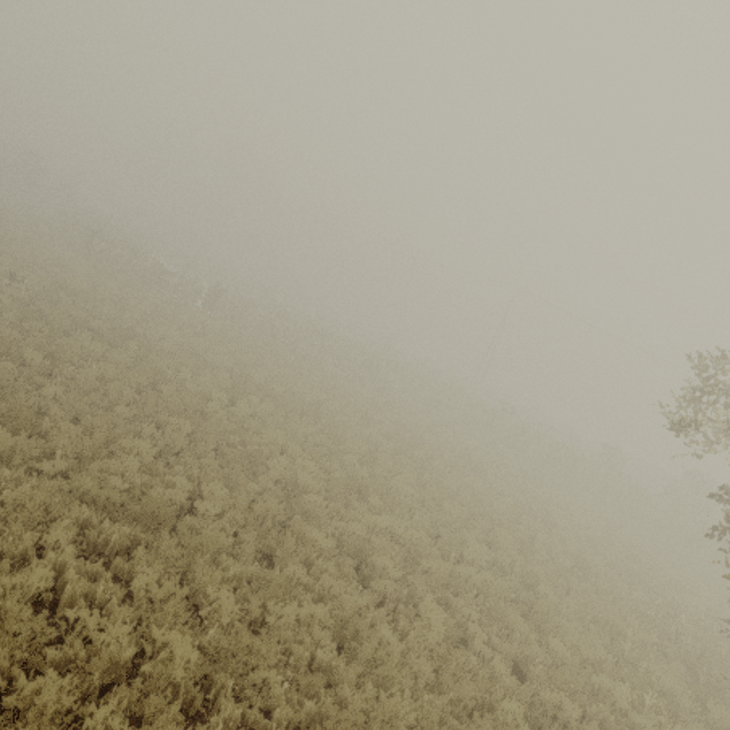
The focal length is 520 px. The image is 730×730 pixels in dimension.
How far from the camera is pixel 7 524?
6.93 m

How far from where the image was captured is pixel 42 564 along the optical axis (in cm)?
676

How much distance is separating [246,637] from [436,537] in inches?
321

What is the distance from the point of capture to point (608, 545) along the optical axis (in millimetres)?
18365

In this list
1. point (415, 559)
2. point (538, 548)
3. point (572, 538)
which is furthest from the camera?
point (572, 538)

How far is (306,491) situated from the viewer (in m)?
12.1

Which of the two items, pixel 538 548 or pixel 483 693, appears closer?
pixel 483 693

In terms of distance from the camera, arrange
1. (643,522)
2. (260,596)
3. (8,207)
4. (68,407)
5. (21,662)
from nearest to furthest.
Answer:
(21,662) → (260,596) → (68,407) → (643,522) → (8,207)

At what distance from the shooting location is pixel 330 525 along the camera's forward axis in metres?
11.2

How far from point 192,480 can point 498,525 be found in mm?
8751

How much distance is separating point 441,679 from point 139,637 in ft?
13.7

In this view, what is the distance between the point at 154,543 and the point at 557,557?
1168 cm

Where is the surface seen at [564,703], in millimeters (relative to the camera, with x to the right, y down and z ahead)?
(3027, 5057, 8154)

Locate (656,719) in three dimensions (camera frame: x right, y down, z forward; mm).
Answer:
(5043, 6056, 9282)

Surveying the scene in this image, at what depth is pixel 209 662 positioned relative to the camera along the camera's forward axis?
21.1ft

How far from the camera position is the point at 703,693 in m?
10.8

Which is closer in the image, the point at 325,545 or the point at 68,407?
the point at 325,545

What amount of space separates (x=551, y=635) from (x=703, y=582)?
43.9 feet

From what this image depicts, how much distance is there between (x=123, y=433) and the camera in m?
10.8

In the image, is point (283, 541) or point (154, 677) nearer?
point (154, 677)

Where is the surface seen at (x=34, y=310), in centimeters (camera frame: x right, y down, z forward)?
(-916, -157, 1463)
